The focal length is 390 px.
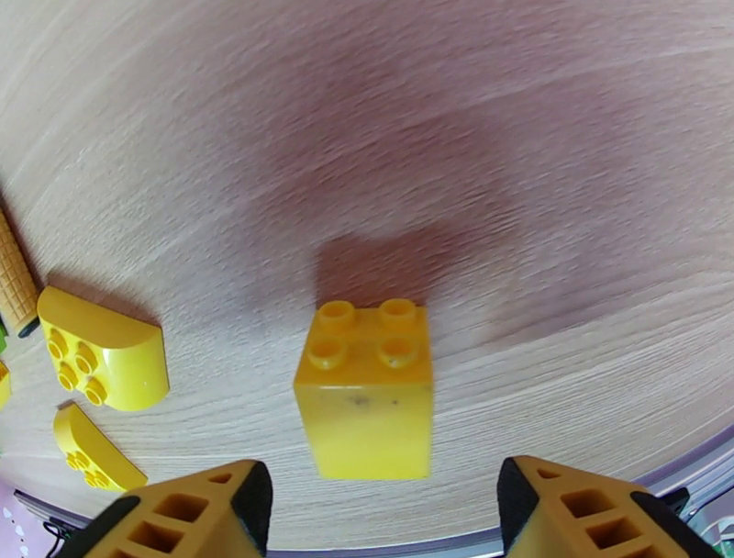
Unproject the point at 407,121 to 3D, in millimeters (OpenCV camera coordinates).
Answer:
(7, -39, 85)

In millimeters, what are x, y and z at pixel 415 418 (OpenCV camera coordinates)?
(8, 29, 85)

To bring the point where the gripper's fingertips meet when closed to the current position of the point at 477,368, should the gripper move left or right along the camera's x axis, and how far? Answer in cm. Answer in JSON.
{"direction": "right", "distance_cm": 2.9}

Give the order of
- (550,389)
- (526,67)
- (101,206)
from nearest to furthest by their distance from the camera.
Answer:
(526,67) → (101,206) → (550,389)

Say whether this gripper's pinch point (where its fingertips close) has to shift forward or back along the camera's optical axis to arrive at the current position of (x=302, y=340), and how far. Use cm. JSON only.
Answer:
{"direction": "forward", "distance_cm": 2.6}

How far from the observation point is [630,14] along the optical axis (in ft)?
0.207

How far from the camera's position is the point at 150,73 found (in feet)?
0.254

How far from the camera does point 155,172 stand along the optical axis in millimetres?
91

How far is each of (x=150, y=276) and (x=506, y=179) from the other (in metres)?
0.109

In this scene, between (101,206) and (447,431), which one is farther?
(447,431)

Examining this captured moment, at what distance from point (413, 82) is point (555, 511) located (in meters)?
0.098

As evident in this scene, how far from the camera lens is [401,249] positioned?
0.330ft

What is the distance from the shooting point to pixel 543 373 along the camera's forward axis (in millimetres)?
120

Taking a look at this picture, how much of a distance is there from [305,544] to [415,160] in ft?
0.727

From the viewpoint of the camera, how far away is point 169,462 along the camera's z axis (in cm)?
16.0

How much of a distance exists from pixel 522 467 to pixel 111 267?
0.450ft

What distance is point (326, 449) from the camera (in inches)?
3.67

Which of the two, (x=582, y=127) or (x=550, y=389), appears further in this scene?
(x=550, y=389)

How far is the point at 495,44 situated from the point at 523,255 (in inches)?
2.21

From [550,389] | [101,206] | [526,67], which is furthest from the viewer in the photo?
[550,389]

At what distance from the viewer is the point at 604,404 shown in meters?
0.127

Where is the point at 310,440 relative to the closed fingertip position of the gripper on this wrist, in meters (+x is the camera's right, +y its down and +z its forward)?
(-0.020, -0.010, 0.002)

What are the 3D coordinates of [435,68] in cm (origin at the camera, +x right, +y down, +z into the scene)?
(1.3, -5.1, 7.8)

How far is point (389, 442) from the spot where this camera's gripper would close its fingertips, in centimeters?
1.1

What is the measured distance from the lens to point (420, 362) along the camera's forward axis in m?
0.085

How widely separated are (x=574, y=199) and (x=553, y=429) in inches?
3.60

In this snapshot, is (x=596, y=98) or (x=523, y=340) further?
(x=523, y=340)
